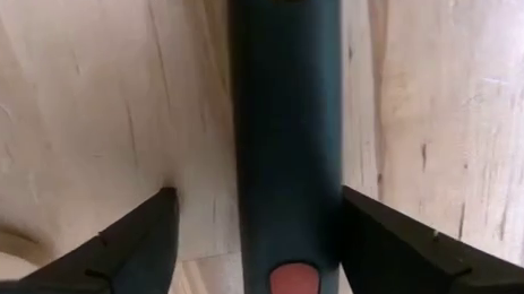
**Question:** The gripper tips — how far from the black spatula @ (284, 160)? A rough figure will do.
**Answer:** 3 centimetres.

